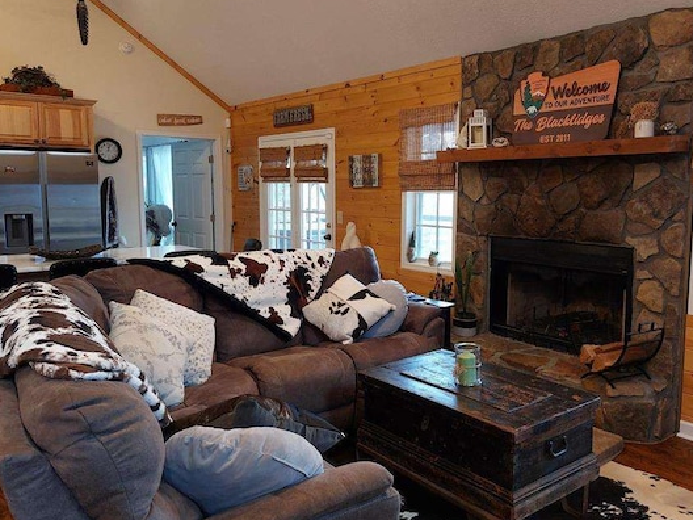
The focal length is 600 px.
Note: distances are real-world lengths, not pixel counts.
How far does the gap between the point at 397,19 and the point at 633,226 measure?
7.50 ft

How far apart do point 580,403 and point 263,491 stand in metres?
1.37

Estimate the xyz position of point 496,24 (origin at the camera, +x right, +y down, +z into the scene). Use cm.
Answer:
(101, -159, 399)

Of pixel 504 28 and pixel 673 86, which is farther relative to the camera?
pixel 504 28

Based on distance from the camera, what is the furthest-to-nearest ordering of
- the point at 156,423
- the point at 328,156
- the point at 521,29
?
the point at 328,156
the point at 521,29
the point at 156,423

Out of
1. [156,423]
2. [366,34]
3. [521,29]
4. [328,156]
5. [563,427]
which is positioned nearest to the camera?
[156,423]

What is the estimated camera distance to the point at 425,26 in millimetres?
4372

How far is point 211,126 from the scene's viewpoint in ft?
24.3

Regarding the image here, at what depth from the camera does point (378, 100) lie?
5.28m

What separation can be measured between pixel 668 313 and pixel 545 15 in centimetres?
197

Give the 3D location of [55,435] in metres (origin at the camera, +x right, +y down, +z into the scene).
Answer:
(-0.56, 0.34, 1.17)

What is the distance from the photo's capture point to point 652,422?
10.7ft

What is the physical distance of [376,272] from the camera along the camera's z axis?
403 cm

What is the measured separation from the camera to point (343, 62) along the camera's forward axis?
5.36 meters

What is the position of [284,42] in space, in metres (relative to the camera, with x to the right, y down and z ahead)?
(-0.57, -2.00, 5.54)

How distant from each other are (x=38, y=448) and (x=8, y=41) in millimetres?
6120

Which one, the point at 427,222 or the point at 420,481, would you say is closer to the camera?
the point at 420,481

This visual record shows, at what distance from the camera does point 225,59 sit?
6.40 metres

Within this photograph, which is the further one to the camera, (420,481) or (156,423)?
(420,481)

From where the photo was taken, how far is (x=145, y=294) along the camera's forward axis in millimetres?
2923

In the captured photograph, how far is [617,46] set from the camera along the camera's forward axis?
11.5 ft

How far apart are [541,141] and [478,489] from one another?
2511 millimetres

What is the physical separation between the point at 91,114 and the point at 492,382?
5.10 meters
